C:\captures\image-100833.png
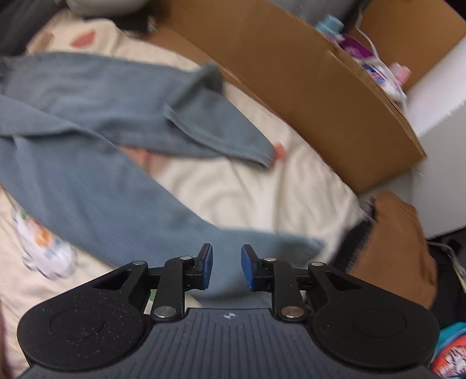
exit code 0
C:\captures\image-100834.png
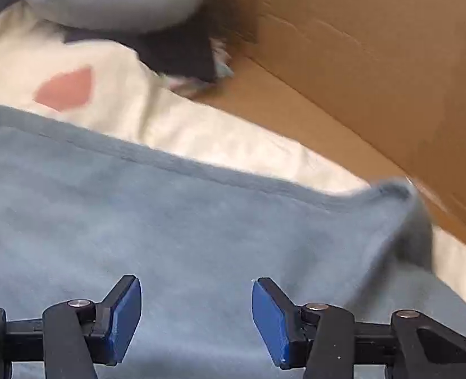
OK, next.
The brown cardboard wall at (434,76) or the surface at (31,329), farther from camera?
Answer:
The brown cardboard wall at (434,76)
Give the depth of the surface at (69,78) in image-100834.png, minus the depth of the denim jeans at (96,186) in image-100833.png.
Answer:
13.8 cm
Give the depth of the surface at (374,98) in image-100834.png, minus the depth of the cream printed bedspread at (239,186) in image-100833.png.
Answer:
7.9 cm
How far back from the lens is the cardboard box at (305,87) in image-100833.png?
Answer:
35.6 cm
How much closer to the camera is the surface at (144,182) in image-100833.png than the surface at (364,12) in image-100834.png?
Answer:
7.9 cm
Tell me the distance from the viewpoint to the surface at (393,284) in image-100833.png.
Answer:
23.7 cm
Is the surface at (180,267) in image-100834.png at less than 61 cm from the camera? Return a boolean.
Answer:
True
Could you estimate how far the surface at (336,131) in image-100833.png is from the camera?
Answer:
36.1 cm
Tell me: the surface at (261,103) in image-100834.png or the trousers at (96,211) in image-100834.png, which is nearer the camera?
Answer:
The trousers at (96,211) in image-100834.png
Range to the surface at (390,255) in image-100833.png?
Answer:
24.6 cm
